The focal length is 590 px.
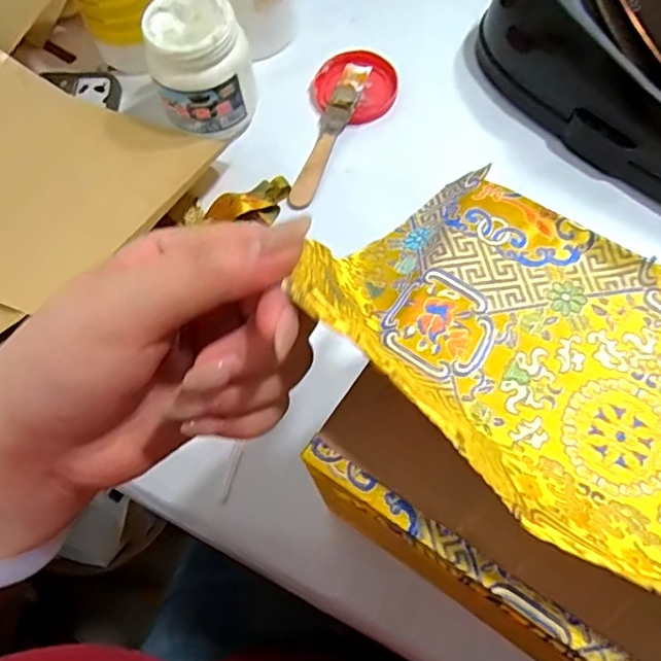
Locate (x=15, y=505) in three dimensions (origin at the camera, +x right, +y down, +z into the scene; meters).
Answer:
(-0.118, 0.065, 0.221)

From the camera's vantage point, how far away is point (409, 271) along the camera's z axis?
0.255 m

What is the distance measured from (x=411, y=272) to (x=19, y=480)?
0.564 feet

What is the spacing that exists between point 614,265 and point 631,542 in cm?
10.7

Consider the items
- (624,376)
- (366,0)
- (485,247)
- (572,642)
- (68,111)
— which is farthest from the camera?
(366,0)

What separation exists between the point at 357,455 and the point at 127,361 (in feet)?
0.286

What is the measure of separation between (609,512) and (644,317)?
78mm

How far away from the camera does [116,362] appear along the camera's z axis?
0.184 metres

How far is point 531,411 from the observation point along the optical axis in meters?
0.218

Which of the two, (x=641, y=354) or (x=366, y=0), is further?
(x=366, y=0)

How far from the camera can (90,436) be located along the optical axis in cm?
20.6

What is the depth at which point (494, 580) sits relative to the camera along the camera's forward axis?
196 millimetres

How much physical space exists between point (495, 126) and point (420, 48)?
0.106 metres

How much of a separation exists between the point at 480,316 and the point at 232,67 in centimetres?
31.2

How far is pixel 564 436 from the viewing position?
214mm

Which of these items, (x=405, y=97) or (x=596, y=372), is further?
(x=405, y=97)

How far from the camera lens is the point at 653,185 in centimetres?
45.2

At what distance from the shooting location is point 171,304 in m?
0.179

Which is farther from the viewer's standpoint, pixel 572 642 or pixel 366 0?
pixel 366 0

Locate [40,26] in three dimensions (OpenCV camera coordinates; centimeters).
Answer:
(-26.3, -27.6, 53.5)

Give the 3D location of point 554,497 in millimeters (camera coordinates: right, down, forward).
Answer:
(74, 55, 194)

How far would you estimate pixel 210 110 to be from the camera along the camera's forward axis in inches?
17.97

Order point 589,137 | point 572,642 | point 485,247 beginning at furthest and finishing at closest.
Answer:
point 589,137 > point 485,247 > point 572,642
